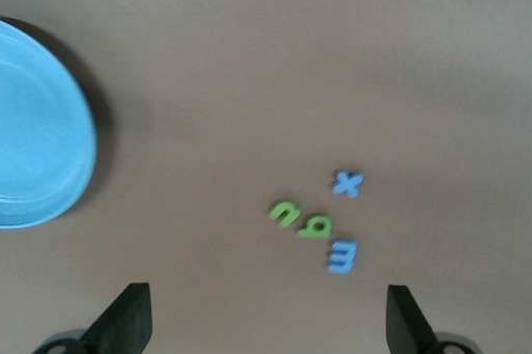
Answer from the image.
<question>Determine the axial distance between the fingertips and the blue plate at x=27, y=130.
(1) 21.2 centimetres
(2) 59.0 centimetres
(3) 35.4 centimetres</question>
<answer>1</answer>
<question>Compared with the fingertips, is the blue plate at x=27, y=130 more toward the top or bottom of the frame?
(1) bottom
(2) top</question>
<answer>2</answer>
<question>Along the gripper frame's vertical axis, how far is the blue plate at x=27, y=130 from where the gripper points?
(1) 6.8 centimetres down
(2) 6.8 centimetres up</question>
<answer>2</answer>
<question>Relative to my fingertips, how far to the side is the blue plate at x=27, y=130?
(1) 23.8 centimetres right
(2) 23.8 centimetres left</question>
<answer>2</answer>
